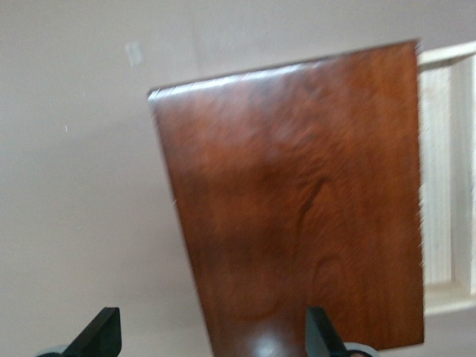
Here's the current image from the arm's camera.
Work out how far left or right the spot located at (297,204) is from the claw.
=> Right 7.6 centimetres.
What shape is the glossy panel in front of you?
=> Roughly rectangular
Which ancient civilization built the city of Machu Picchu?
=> The Inca civilization built Machu Picchu in the 15th century.
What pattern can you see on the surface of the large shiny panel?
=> It has a wavy, darker wood-grain pattern.
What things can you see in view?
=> A cabinet with an open door, a wall and two dark gripper tips
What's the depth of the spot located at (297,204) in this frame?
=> 32.9 centimetres.
